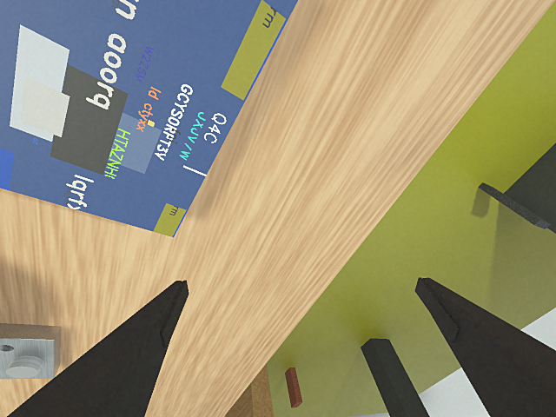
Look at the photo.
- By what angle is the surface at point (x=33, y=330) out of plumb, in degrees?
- ~0 deg
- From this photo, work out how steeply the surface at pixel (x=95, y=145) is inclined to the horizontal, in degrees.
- ~0 deg
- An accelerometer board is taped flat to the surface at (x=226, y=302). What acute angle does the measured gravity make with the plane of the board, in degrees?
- ~90 deg
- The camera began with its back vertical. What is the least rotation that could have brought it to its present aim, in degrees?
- ~52 deg
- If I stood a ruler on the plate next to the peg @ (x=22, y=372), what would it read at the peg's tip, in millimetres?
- ~10 millimeters
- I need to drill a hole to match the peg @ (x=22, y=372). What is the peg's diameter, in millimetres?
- ~25 millimeters
